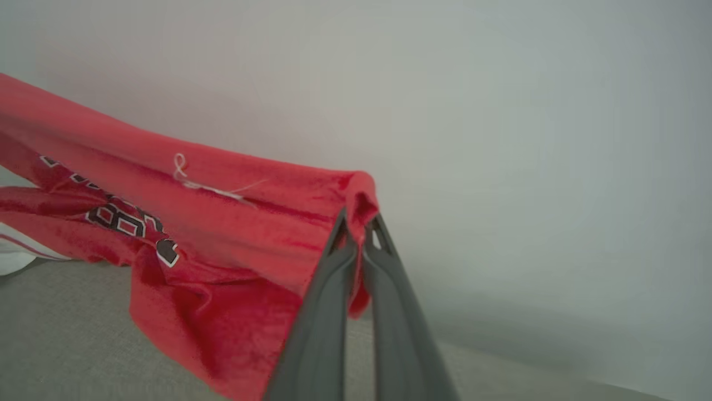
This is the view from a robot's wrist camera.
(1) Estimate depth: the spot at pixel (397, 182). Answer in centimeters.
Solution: 25.6 cm from the camera.
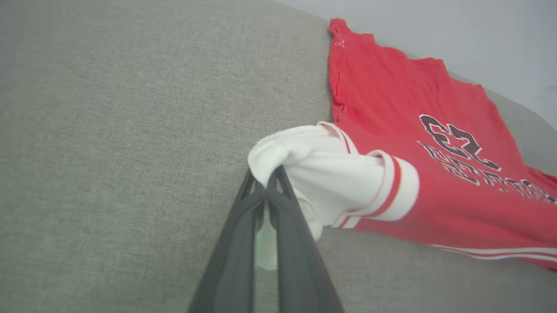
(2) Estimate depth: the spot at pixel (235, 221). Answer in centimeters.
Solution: 6.9 cm from the camera.
